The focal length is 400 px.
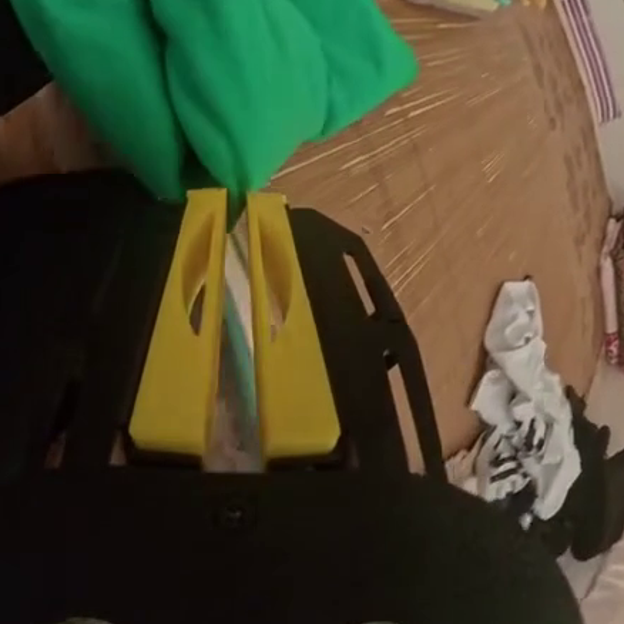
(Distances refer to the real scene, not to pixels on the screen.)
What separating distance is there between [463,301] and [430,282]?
93mm

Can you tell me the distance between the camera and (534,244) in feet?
2.415

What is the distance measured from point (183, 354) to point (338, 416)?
1.20 inches

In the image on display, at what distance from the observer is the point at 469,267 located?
522 mm

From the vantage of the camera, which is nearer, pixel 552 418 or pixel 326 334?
pixel 326 334

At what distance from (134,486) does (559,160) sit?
1.167m

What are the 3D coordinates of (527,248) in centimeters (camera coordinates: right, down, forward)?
(40.6, -9.5, 70.3)

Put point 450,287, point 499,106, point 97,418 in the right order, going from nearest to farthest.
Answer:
point 97,418 → point 450,287 → point 499,106

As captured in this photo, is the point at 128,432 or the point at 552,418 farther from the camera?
the point at 552,418

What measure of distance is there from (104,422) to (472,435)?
616 mm

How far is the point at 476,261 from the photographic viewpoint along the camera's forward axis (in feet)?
1.762

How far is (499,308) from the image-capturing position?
57.5 centimetres

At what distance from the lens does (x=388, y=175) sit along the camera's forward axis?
0.378 m

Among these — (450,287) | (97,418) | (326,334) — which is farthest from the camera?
(450,287)

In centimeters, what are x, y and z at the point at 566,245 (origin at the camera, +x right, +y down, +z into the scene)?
(66.6, -12.8, 94.4)

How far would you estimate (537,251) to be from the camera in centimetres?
75.4

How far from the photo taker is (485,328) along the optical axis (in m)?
0.572

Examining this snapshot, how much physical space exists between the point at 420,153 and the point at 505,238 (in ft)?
0.909

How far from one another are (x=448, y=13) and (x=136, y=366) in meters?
0.668

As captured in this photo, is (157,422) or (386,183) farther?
(386,183)

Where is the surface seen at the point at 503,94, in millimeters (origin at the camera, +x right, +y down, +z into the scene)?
(375, -369, 634)

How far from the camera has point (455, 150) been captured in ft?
1.597

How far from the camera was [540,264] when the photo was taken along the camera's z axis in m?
0.766
